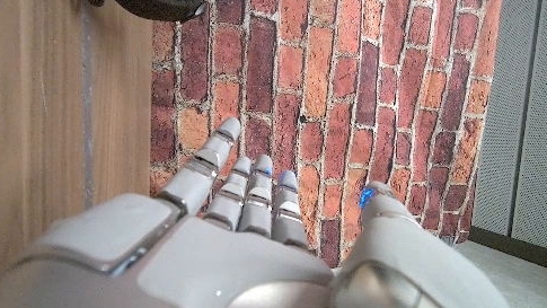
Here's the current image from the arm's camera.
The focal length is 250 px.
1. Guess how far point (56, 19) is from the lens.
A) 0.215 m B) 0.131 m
A
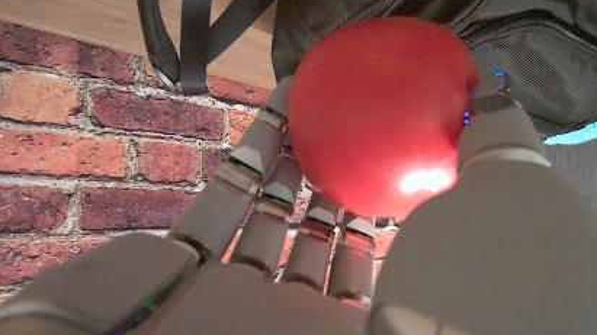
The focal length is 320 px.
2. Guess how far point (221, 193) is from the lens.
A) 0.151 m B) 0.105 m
B
